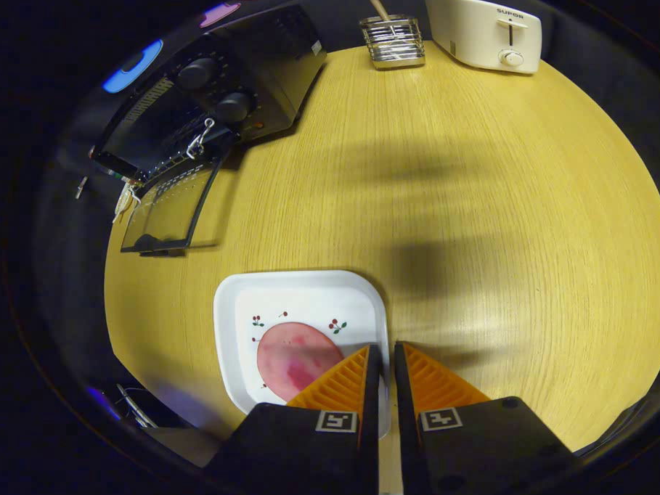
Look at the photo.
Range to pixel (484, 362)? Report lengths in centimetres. 12.0
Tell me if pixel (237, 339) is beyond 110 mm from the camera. Yep.
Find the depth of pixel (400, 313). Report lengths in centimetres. 15.3
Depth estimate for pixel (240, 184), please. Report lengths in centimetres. 24.3
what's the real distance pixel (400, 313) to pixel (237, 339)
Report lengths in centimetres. 14.9
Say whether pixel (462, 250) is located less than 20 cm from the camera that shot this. Yep.
